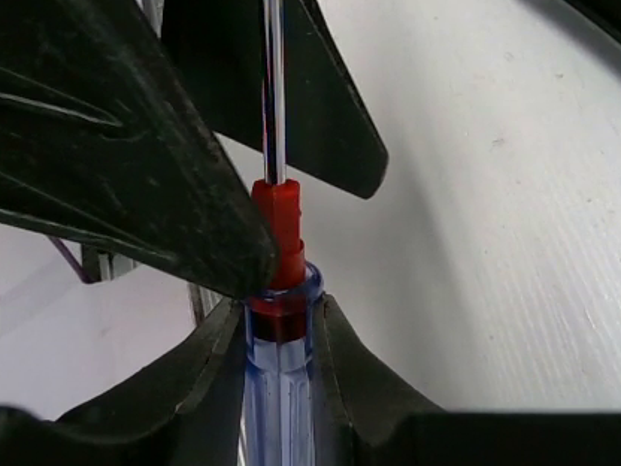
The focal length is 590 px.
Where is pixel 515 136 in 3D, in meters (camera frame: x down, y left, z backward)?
(-0.051, -0.109, -0.313)

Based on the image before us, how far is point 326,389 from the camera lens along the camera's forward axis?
8.8cm

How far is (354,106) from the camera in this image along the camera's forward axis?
0.152 metres

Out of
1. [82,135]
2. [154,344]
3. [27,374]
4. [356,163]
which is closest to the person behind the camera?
[82,135]

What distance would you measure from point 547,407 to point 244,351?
22.3cm

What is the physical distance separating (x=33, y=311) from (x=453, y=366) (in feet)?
1.352

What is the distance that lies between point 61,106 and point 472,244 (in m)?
0.252

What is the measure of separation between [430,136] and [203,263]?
0.264m

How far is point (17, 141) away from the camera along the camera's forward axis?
0.108 m

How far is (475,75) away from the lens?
0.334 m

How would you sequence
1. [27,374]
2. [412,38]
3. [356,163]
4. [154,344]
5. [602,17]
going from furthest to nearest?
[27,374], [154,344], [412,38], [602,17], [356,163]

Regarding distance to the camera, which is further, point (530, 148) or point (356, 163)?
point (530, 148)

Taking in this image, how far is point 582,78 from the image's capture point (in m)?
0.299

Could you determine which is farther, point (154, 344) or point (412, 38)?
point (154, 344)

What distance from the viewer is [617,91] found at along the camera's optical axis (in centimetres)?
28.8

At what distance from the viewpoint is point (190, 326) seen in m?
0.420

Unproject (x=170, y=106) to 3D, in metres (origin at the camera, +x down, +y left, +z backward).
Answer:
(-0.020, 0.022, -0.094)

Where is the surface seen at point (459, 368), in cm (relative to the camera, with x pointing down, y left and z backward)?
(7.1, -7.8, -30.5)

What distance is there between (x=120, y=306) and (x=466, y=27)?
0.330 metres

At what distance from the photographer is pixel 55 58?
9.7 centimetres

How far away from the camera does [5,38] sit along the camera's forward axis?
10.0cm

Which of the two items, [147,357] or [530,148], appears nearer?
[530,148]

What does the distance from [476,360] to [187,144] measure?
245 millimetres
